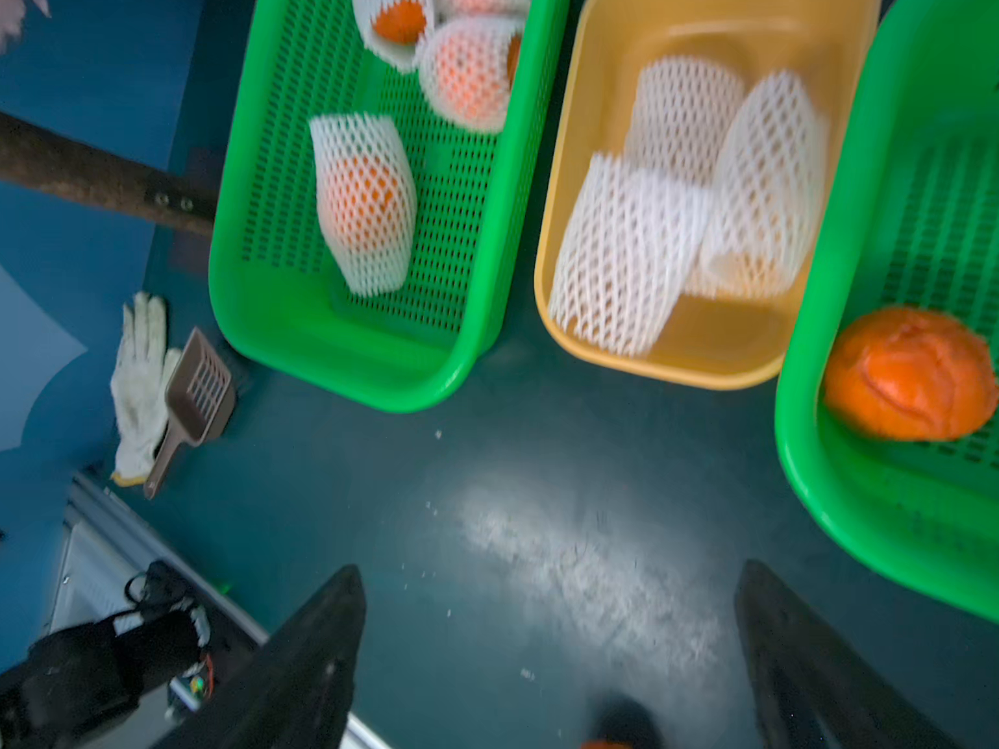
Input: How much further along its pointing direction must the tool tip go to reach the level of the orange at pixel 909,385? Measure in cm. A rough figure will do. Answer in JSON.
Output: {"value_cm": 11}
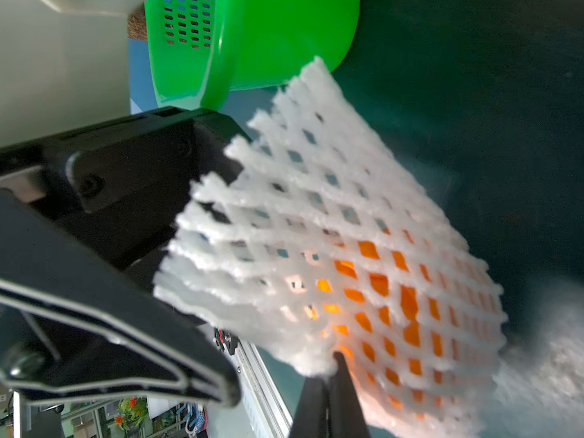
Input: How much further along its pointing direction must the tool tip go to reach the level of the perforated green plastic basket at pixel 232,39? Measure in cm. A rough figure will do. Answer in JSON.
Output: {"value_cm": 9}
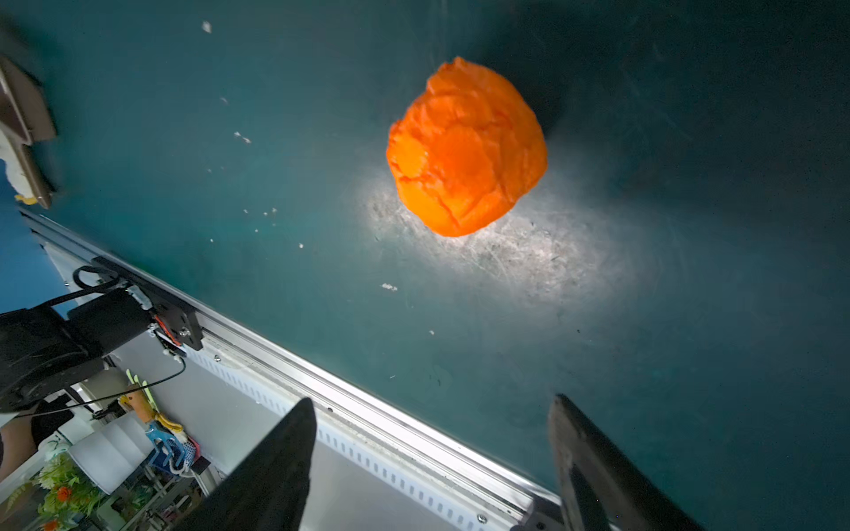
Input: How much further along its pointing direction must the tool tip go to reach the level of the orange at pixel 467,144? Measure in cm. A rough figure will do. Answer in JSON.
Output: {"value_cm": 4}
